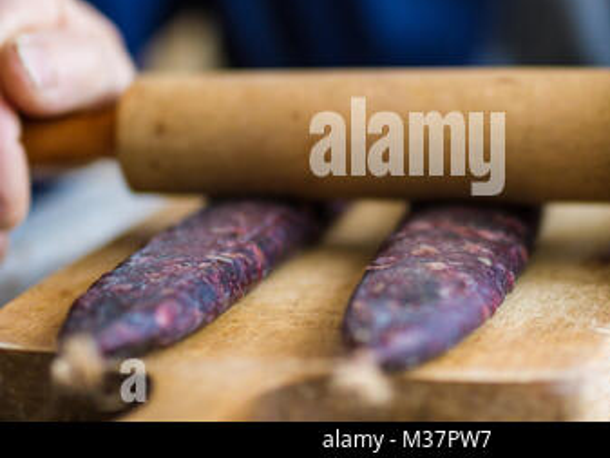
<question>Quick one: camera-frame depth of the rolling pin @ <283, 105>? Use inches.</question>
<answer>~17.6 in</answer>
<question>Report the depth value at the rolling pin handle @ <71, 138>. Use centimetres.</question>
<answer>~46.9 cm</answer>
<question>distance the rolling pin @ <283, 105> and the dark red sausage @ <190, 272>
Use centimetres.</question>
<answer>~8.9 cm</answer>
